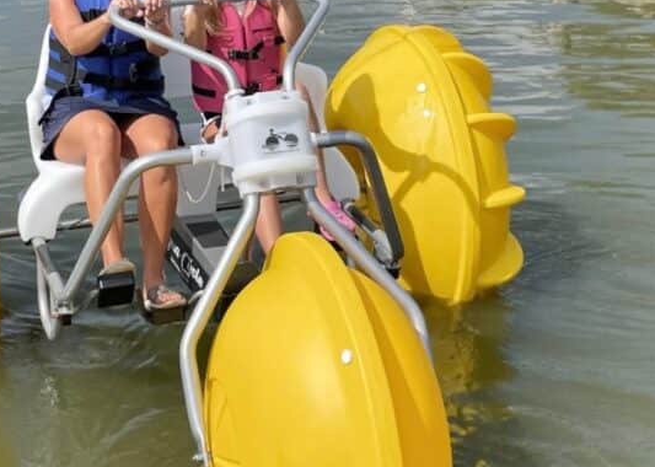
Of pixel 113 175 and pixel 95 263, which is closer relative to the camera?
pixel 113 175

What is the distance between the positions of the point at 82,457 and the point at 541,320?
1.83 meters

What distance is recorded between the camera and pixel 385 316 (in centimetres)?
315

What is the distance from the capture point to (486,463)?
4.02 metres

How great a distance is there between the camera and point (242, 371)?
3.20 metres

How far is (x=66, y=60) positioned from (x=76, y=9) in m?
0.21

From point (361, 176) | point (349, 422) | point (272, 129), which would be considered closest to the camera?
point (349, 422)

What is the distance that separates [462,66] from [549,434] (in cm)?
150

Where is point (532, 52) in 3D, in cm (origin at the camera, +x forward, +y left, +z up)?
(870, -130, 115)

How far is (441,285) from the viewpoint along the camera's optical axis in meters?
4.90

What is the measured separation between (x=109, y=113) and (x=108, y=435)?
1157 millimetres

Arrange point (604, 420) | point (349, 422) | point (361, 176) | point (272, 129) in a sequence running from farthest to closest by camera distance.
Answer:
point (361, 176) > point (604, 420) > point (272, 129) > point (349, 422)

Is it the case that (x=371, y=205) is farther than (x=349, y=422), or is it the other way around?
(x=371, y=205)

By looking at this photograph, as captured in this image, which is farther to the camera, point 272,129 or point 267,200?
point 267,200

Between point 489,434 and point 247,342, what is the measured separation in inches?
49.6

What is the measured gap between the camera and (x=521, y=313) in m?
5.07

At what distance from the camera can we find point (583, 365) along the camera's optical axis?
4667mm

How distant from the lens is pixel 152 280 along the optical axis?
4.37 metres

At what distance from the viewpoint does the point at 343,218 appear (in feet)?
14.8

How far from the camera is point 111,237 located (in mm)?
4341

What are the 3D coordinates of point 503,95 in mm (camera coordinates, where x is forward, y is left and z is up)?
(7729, -989, 780)

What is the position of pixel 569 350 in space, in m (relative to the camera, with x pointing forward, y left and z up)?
(4.77, -0.84, -0.41)

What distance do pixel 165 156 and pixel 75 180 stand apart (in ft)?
3.51
